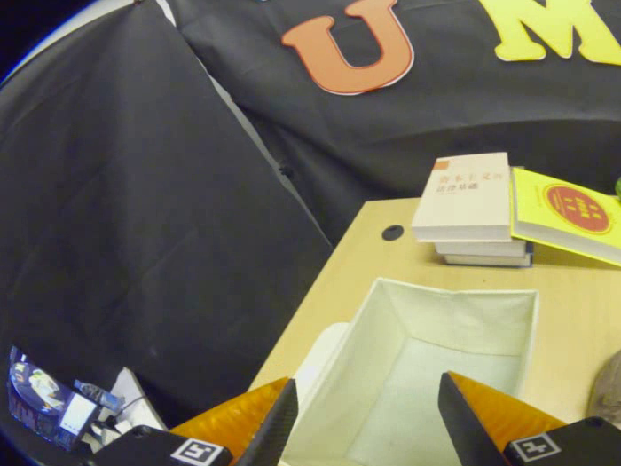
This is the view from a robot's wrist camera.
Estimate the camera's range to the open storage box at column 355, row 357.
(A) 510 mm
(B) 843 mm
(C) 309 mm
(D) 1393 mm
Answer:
C
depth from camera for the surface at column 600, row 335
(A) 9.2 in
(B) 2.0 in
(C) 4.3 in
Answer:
A
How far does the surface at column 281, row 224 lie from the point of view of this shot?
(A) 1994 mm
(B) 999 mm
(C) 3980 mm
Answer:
B
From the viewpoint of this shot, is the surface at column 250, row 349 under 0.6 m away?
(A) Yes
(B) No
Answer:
B
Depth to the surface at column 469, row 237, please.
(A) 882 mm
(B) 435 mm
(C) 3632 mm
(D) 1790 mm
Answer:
B
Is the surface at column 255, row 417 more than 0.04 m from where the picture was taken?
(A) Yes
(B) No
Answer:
A
